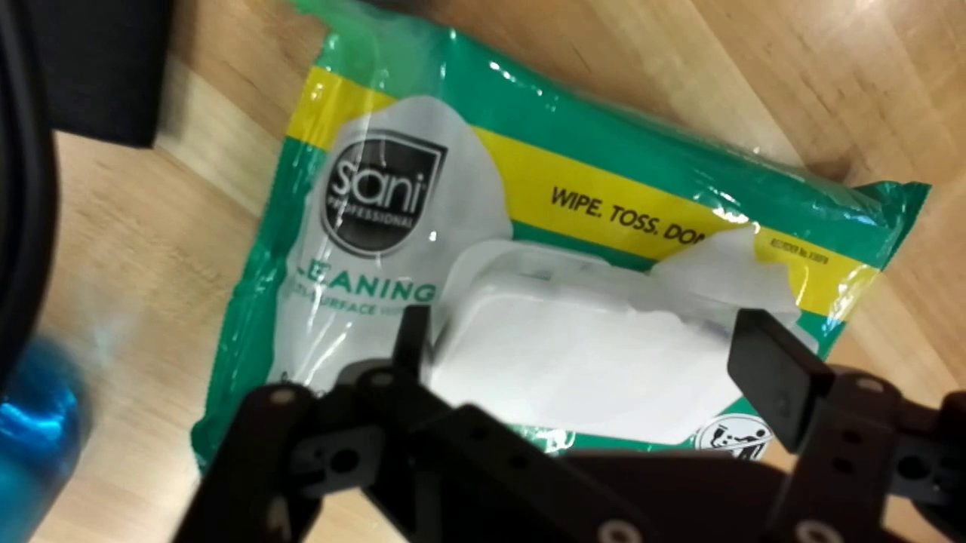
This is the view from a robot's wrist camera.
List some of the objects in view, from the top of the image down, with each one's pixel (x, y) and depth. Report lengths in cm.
- green wipes package: [411, 144]; 14.6 cm
- blue translucent bottle: [42, 424]; 19.7 cm

